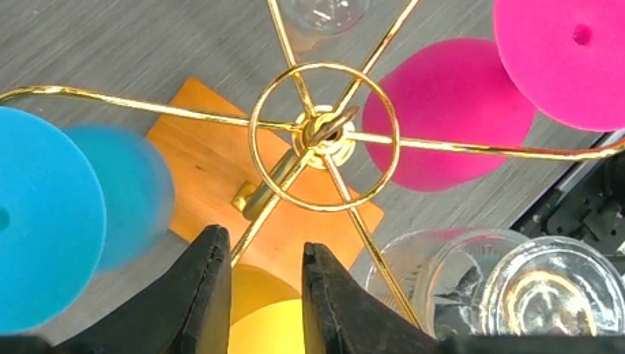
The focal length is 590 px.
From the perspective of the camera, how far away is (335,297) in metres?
0.099

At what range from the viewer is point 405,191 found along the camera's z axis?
56.2 cm

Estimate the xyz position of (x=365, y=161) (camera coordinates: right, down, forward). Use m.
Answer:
(0.048, -0.014, 0.550)

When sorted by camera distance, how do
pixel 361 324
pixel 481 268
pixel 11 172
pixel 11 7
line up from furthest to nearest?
pixel 11 7 → pixel 481 268 → pixel 11 172 → pixel 361 324

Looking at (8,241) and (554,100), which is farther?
(554,100)

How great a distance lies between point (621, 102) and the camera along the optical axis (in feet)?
0.710

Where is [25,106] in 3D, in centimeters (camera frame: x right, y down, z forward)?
(-25.2, -6.1, 50.1)

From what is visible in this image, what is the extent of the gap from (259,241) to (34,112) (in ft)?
0.748

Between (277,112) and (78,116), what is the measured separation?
178 mm

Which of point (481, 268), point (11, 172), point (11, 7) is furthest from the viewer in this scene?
point (11, 7)

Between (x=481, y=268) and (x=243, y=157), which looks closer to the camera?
(x=481, y=268)

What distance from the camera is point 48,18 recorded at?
512 mm

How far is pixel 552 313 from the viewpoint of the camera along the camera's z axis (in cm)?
20.0

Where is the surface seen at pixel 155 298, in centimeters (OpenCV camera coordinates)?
(-2.6, 2.0, 9.6)

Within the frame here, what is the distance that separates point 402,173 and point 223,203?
20.6cm

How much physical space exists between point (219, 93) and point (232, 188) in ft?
0.301

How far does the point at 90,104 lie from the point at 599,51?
0.421m

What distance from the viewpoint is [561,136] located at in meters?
0.598

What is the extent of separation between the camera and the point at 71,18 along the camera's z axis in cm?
51.6

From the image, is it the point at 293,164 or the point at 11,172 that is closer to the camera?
the point at 11,172

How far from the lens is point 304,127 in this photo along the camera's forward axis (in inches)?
8.75

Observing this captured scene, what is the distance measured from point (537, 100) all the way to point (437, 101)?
0.315ft

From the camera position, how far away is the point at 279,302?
188 millimetres
